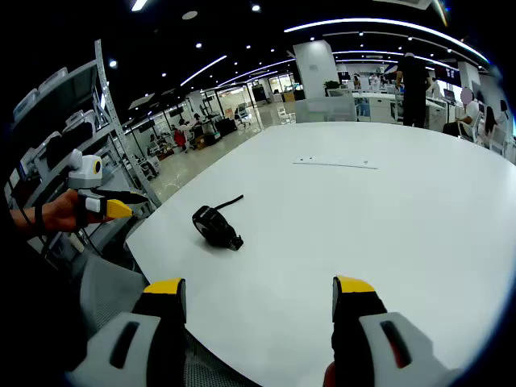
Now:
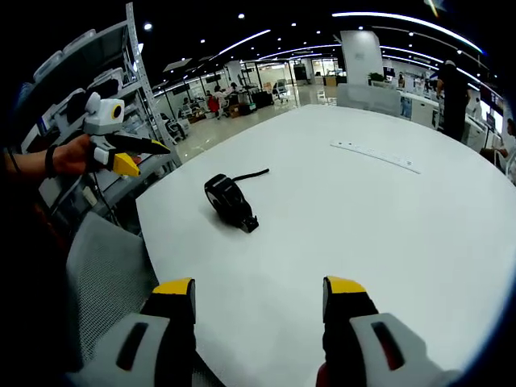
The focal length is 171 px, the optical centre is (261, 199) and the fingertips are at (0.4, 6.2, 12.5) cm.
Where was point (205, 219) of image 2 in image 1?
[197, 246]
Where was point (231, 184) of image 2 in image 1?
[215, 212]
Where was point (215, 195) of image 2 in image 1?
[203, 224]
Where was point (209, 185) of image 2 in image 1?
[196, 217]
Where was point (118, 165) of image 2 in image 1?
[111, 209]
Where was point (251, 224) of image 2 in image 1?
[237, 243]
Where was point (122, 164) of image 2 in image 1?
[115, 207]
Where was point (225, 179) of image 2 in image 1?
[209, 209]
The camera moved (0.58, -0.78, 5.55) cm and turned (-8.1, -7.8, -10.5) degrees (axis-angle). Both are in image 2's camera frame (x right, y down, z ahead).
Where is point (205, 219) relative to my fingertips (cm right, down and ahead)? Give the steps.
Match in image 1: (197, 246)
Lens distortion: too large to triangulate
Depth by eye ≈ 35.0 cm
Right of the camera ≈ -11.7 cm
Down from the camera ≈ 4.4 cm
Offset = (right, down, depth) − fingertips = (-11.7, 4.4, 35.0) − (0.4, 6.2, 12.5) = (-12.1, -1.8, 22.5) cm
Would closing now pinch that exact spot? no
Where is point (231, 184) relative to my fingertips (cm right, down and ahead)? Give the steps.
Match in image 1: (215, 212)
Lens distortion: small
Without the rotation = (215, 212) rotated by (8.1, 7.8, 10.5) degrees = (240, 182)
Disparity in x = 240 − 231 = 9 px, too small to triangulate
Depth by eye ≈ 29.3 cm
Right of the camera = (x − centre x) × depth / focal length = (231 − 261) × 29.3 / 171 = -5.1 cm
Down from the camera = (y − centre y) × depth / focal length = (184 − 199) × 29.3 / 171 = -2.6 cm
Offset = (right, down, depth) − fingertips = (-5.1, -2.6, 29.3) − (0.4, 6.2, 12.5) = (-5.5, -8.8, 16.8) cm
Would closing now pinch that exact spot? no
